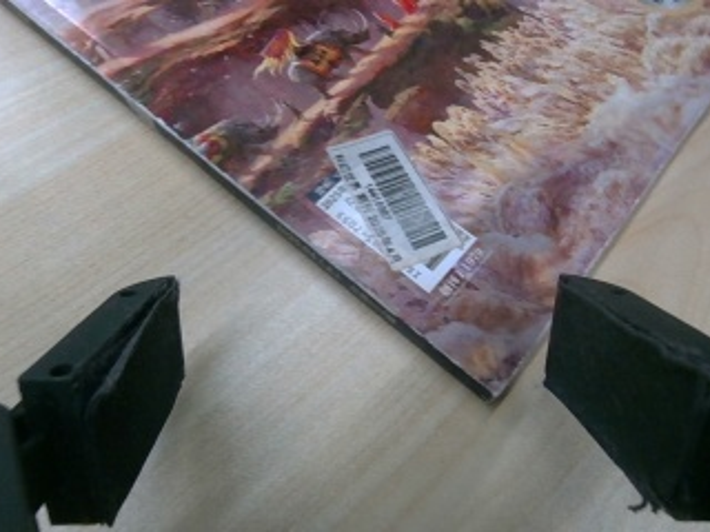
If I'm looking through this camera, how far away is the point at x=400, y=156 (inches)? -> about 5.3 in
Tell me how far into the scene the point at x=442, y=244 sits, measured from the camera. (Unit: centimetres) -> about 12.3 cm
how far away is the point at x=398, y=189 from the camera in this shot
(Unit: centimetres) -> about 13.0 cm
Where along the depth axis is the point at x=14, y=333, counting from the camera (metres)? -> about 0.108 m
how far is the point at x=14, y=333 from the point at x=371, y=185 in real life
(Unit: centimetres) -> about 9.5 cm
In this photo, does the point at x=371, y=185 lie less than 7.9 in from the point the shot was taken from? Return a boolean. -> true
